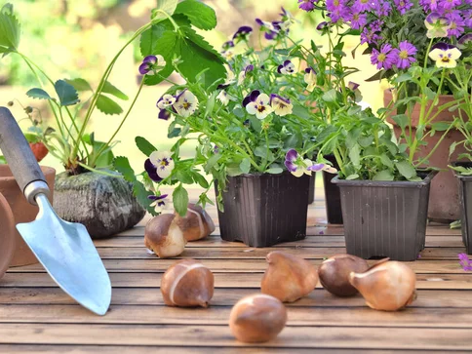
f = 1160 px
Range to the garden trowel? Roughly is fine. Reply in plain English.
About 4 ft from the camera.

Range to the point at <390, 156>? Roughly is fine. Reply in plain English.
About 5 ft from the camera.

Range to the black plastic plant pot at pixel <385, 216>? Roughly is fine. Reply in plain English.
About 5 ft from the camera.

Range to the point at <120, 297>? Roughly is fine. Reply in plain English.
About 4 ft from the camera.

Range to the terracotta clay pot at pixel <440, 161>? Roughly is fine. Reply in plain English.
About 5 ft from the camera.

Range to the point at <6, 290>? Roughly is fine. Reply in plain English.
About 4 ft from the camera.

